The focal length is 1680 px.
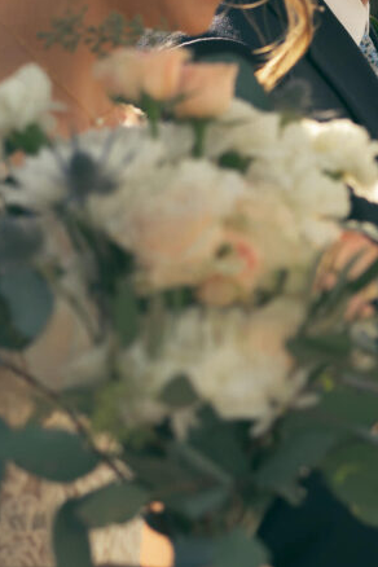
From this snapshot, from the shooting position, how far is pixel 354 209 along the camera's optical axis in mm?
2894

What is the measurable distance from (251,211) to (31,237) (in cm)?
24

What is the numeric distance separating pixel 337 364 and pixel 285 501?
0.82m

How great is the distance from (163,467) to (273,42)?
4.55ft

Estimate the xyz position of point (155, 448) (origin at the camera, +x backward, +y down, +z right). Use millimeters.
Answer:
(-1869, 184, -37)

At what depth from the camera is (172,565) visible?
1987 mm

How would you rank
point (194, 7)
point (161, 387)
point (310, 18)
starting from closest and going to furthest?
point (161, 387) < point (194, 7) < point (310, 18)

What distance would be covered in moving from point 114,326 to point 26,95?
0.98 feet

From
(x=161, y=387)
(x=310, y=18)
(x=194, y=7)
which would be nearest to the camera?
(x=161, y=387)

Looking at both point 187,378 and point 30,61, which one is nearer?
point 187,378

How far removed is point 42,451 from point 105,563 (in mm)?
282

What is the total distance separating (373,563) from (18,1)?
1028mm

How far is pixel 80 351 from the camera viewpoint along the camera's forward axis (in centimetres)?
185

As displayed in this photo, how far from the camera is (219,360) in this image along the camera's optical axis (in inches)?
69.6

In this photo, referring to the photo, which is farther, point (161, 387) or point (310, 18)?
point (310, 18)

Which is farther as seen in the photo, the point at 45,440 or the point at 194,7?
the point at 194,7

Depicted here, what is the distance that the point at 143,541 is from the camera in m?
2.95

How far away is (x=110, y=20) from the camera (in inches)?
80.2

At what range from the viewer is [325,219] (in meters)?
2.00

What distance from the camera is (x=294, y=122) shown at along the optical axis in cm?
201

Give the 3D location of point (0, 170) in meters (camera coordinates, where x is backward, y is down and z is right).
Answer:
(-2.02, -0.14, -0.23)

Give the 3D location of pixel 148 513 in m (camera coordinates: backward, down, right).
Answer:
(-2.01, 0.28, -0.05)

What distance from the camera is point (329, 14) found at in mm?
3219
